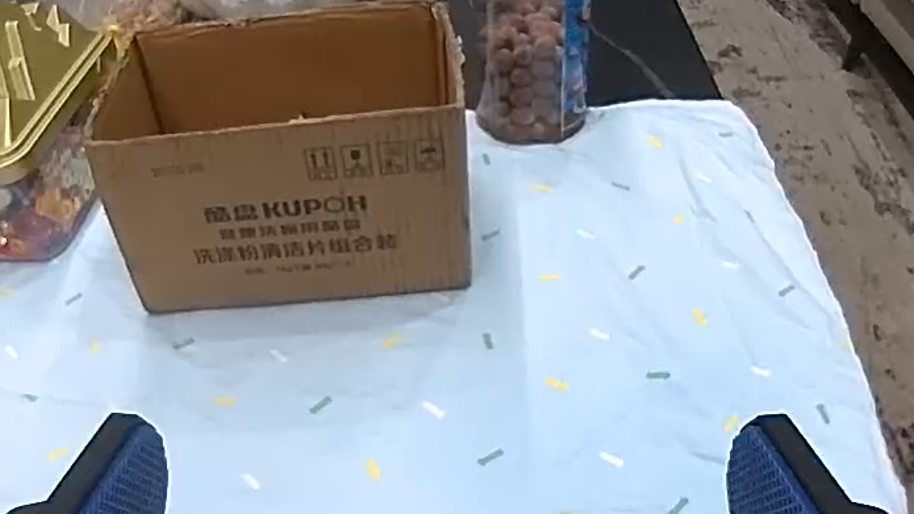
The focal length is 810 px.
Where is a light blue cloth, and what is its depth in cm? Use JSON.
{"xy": [358, 433], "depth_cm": 46.8}
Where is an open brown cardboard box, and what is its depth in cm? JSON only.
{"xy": [292, 162], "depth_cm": 47.4}
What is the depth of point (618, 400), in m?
0.473
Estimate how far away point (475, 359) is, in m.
0.509
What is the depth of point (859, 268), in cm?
108.3
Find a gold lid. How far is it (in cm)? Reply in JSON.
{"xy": [9, 149], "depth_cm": 54.5}
